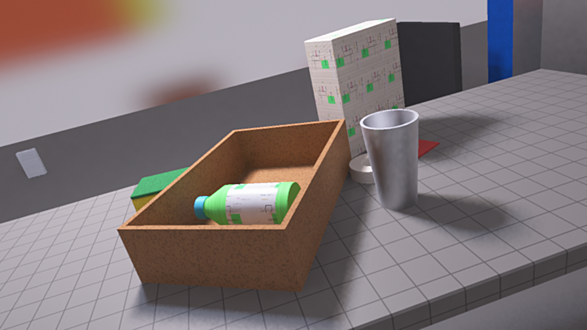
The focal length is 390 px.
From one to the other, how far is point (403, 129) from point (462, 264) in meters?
0.151

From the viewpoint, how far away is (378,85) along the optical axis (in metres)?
0.656

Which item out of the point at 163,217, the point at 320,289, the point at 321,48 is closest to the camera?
the point at 320,289

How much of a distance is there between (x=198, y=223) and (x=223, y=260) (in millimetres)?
165

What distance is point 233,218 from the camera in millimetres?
474

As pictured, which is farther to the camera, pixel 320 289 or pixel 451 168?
pixel 451 168

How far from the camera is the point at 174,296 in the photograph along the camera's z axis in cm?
42.0

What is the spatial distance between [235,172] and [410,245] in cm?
34.5

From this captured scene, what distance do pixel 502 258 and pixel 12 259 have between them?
2.142 feet

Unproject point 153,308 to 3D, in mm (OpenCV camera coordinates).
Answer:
(-148, 151, 410)

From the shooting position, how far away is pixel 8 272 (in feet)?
1.785

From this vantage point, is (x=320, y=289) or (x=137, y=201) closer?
(x=320, y=289)

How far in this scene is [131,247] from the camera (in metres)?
0.433

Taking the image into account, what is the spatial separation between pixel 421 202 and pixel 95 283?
412 millimetres

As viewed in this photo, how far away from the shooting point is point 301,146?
649 millimetres

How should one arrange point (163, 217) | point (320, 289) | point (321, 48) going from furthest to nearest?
point (321, 48), point (163, 217), point (320, 289)

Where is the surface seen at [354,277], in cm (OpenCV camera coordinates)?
(6.1, 11.3, 38.8)

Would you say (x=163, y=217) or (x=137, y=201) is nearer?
(x=163, y=217)

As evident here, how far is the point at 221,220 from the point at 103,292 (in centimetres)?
15.8

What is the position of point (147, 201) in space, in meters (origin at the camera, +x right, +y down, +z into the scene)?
(-0.233, 0.059, 0.619)

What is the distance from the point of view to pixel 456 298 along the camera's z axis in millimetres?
348

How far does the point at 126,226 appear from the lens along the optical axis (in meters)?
0.429

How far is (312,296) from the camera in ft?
1.234
